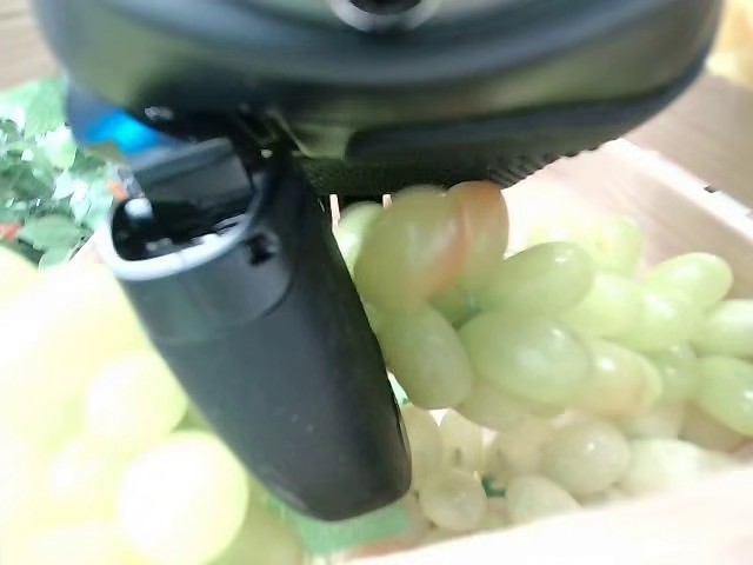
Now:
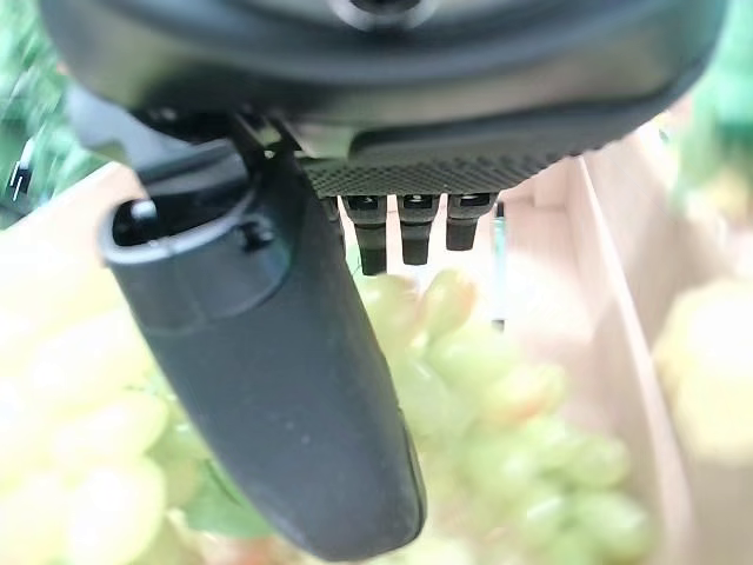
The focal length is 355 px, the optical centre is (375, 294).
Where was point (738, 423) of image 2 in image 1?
out of view
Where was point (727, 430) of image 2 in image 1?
out of view
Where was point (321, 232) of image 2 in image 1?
on the gripper
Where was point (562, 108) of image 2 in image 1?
on the gripper
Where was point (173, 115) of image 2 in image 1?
on the gripper
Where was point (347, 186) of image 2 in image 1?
on the gripper
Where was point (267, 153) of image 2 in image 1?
on the gripper
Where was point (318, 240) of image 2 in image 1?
on the gripper
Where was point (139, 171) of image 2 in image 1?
on the gripper
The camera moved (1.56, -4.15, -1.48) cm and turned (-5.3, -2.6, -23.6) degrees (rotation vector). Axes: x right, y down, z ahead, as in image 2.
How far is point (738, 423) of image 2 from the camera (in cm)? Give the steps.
In image 1: out of view, so can't triangulate
Depth: about 8.6 cm
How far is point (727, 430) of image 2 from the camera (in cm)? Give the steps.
In image 1: out of view, so can't triangulate
Depth: about 8.8 cm
